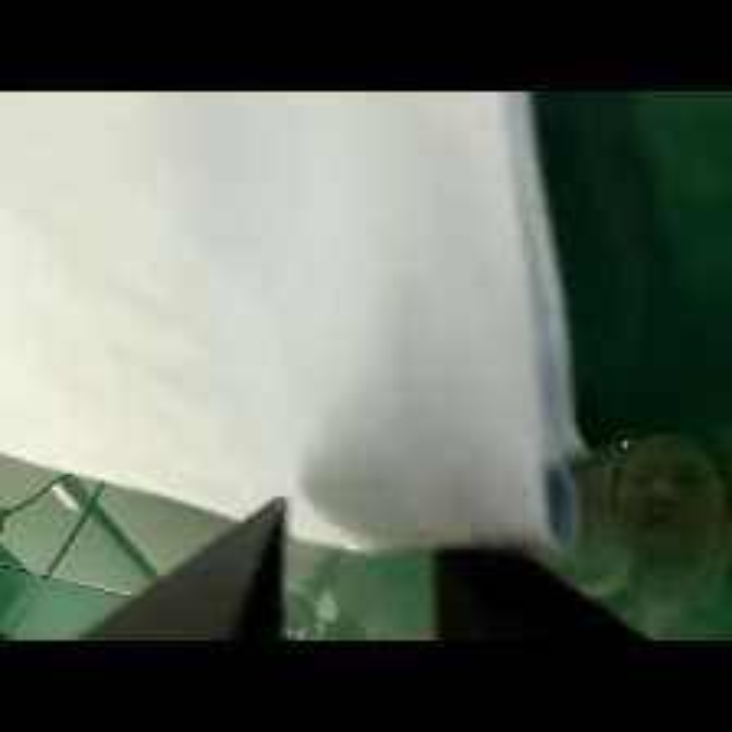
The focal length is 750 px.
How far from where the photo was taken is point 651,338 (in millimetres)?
146

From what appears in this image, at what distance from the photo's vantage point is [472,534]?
143 mm

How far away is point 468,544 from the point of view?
0.138m

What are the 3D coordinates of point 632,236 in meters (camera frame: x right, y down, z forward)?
(0.056, -0.030, 0.134)

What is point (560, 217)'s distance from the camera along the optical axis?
13.7cm

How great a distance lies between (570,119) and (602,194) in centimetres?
1.5

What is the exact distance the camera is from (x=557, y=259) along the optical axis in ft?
0.471

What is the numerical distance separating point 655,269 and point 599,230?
0.041 ft

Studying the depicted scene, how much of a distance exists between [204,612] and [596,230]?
9.5 cm

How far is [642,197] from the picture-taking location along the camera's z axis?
128 millimetres

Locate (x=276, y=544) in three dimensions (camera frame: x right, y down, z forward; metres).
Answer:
(-0.008, 0.027, 0.149)

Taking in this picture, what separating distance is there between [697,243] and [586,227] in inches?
0.73

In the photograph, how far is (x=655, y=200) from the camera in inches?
5.00

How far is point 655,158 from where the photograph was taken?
0.122 metres

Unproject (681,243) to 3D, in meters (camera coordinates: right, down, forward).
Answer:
(0.063, -0.028, 0.130)

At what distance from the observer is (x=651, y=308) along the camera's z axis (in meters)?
0.142

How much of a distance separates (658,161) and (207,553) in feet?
0.331

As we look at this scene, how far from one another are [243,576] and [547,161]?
8.9 centimetres
